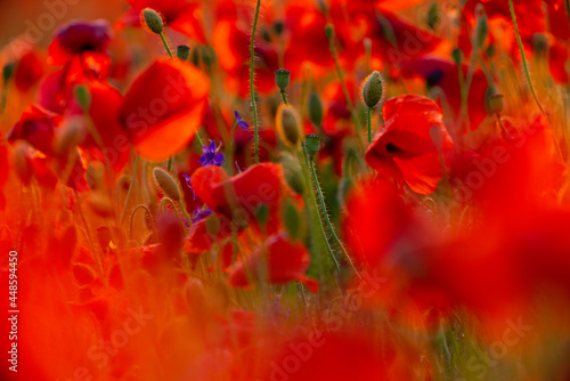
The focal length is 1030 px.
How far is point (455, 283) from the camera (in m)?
0.53
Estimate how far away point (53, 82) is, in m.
0.93
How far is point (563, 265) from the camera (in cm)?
52.4
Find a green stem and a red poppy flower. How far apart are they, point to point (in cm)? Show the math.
Green stem: at (326, 216), depth ≈ 70.9 cm
Red poppy flower: at (243, 192), depth ≈ 65.1 cm
Gap across the image ≈ 5.8 cm
Depth gap = 70.9 - 65.1 = 5.8 cm
Total distance = √(gap across the image² + depth gap²) = √(5.8² + 5.8²) = 8.2 cm
